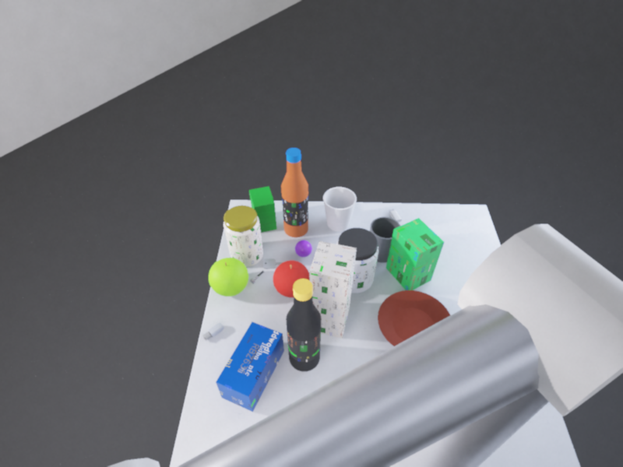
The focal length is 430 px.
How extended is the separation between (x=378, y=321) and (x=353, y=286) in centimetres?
9.3

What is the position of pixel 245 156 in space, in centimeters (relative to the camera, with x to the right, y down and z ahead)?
(-41.9, -49.3, 273.0)

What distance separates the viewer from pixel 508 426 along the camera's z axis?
0.329m

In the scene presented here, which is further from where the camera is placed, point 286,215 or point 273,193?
point 273,193

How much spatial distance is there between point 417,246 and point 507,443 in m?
0.371

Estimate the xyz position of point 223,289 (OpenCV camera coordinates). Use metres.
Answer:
(-0.180, 0.115, 0.875)

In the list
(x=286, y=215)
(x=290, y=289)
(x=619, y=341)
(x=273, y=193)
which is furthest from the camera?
(x=273, y=193)

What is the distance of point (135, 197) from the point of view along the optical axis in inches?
97.04

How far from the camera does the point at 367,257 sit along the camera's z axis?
2.769ft

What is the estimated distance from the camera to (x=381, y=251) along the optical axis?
959mm

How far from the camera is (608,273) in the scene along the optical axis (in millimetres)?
262

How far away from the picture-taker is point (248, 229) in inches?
35.08

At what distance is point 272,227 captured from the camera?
1046mm

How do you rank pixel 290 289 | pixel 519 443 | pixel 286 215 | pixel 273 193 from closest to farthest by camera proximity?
pixel 519 443 → pixel 290 289 → pixel 286 215 → pixel 273 193

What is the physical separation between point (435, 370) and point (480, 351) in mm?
29

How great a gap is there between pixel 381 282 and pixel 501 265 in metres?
0.684

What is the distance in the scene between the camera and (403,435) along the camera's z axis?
26.1 centimetres

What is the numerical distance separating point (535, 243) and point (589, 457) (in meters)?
1.722

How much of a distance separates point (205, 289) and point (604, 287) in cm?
191.7

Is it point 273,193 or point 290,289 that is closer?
point 290,289

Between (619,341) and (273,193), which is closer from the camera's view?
(619,341)

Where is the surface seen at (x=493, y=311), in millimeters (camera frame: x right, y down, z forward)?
(114, 49, 270)

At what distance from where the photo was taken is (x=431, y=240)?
85.7cm
